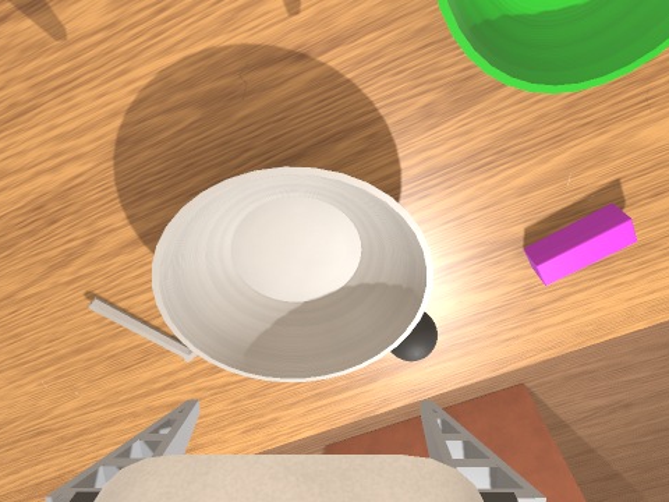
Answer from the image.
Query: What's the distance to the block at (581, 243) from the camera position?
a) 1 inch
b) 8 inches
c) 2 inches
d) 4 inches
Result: b)
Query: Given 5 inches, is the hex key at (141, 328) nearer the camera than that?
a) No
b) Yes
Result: a)
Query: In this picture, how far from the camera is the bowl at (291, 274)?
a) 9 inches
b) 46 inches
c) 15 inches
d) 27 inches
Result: a)
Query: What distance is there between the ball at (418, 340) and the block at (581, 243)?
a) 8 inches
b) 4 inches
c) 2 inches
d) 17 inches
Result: b)
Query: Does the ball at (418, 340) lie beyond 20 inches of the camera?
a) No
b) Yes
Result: a)
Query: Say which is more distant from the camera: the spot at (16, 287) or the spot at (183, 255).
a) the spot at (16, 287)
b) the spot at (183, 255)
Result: a)
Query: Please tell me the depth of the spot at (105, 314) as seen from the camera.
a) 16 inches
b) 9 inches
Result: b)
